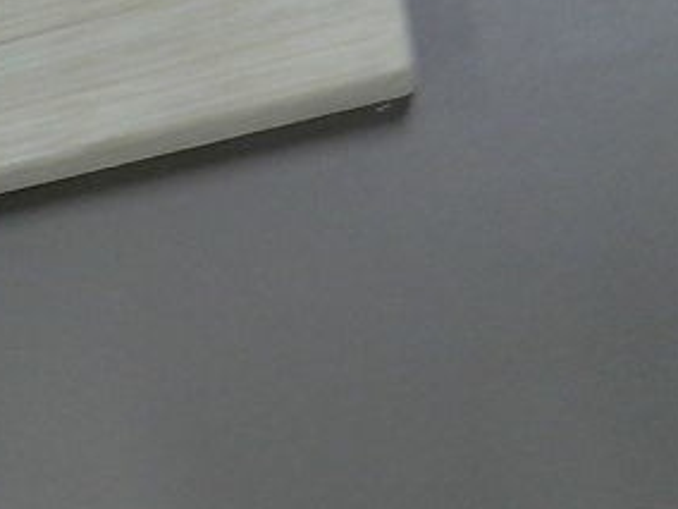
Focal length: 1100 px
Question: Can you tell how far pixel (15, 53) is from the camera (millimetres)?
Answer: about 341 mm

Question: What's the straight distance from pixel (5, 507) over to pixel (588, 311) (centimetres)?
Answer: about 18.4 cm

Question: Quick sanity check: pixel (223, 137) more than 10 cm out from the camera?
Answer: yes

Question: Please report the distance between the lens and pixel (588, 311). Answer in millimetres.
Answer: about 318 mm

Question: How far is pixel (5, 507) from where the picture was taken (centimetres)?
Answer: about 33.0 cm

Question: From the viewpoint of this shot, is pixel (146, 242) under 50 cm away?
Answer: yes

